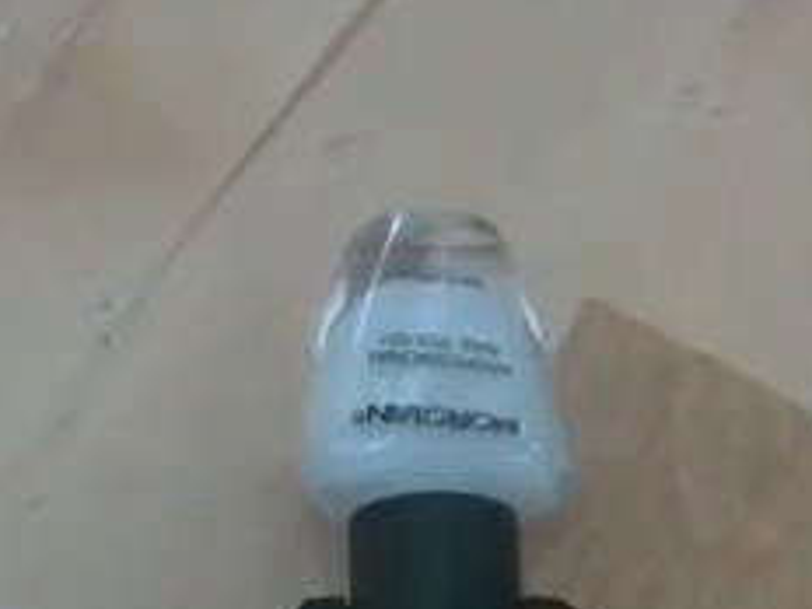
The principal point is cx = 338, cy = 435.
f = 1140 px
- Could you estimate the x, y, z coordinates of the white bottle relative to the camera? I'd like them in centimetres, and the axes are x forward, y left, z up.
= 9.7, -0.8, 0.1
